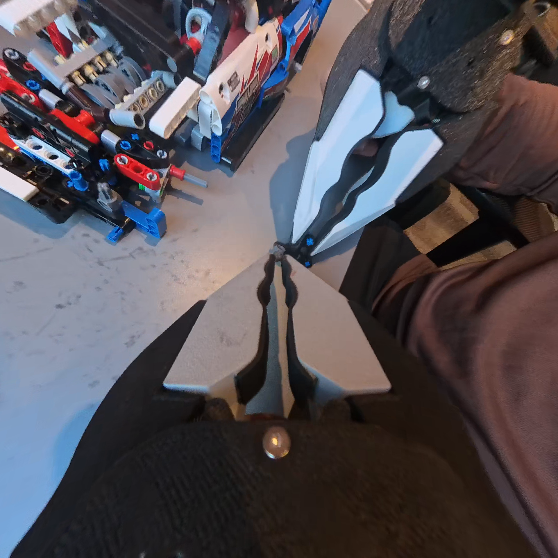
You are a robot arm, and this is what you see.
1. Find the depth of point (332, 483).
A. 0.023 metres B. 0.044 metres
B
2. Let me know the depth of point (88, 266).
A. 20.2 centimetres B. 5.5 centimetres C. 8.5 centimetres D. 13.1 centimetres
D
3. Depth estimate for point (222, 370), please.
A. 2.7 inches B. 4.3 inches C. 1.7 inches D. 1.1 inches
A
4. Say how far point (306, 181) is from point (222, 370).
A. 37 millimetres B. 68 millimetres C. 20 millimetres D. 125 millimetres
D
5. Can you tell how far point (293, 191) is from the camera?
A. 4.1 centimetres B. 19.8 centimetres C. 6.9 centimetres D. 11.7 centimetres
B
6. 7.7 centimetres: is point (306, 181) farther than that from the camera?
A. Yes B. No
A
